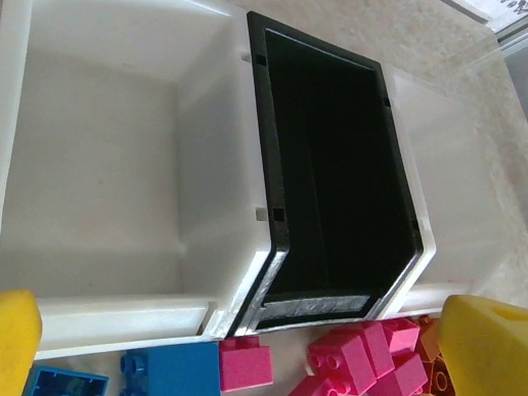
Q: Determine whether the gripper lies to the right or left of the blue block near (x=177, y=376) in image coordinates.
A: right
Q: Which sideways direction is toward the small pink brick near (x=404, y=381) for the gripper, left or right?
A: right
